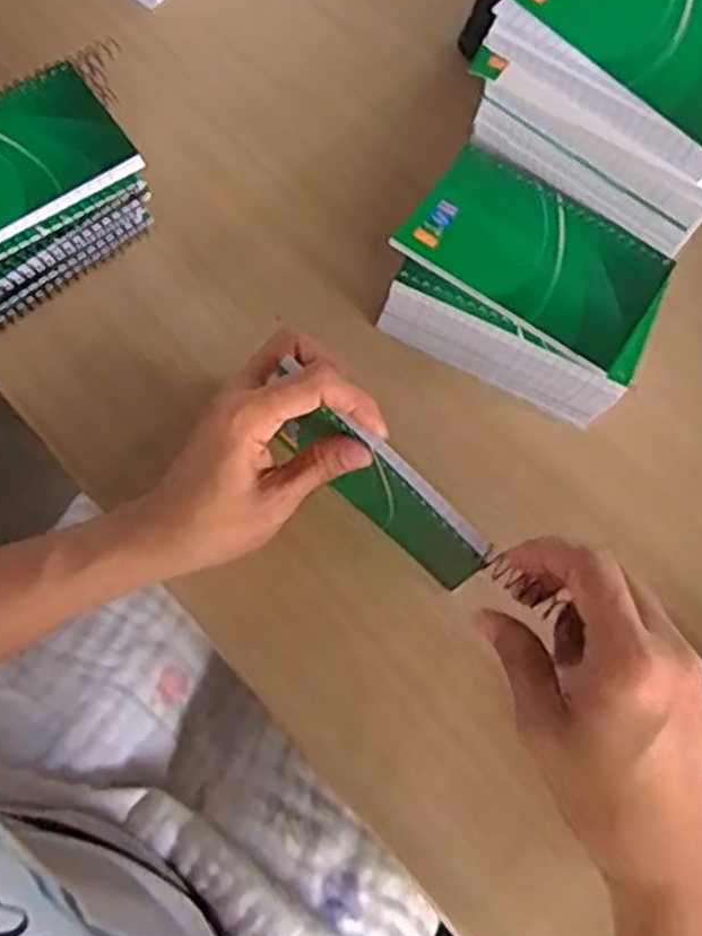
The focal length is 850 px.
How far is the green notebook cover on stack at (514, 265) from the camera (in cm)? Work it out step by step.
Opposite edges: (428, 193), (652, 326)
Actual size ≈ 13.8 cm
Size in the image = √((652 - 428)² + (326 - 193)²) = 261 px
Distance = focal length · actual size / size in the image = 850 · 13.8 / 261 = 44.9 cm
